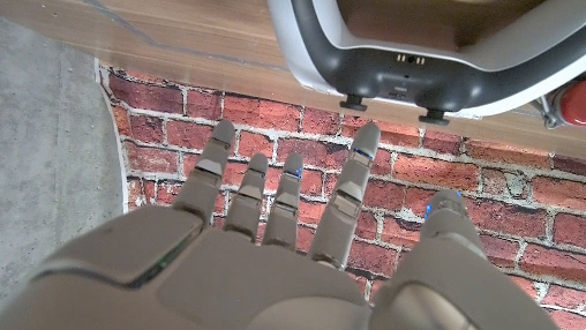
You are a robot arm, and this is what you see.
### I'd like the distance from the camera to the controller at (x=457, y=82). Measure in cm. No need to be exact. Say it as you would aloud.
fourteen centimetres

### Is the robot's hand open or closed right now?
Open, fingers spread

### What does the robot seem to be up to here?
It seems to be reaching toward the white and black object that looks like a game controller.

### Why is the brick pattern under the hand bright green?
It isn't green; the bricks are red.

